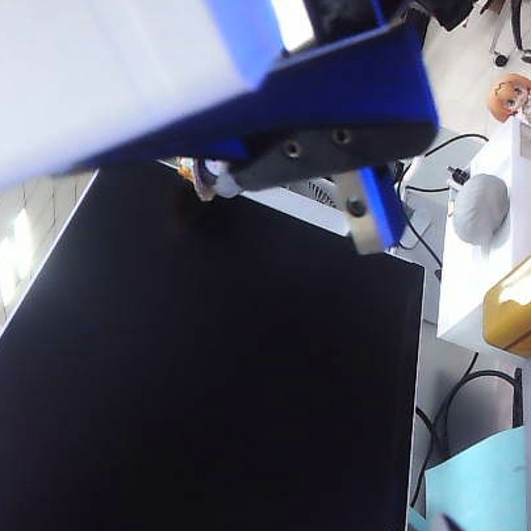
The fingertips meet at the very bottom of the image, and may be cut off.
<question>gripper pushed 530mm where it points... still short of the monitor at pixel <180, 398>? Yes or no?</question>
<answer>no</answer>
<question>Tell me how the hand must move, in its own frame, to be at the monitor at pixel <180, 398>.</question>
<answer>left by 49mm; down by 199mm; forward by 266mm</answer>
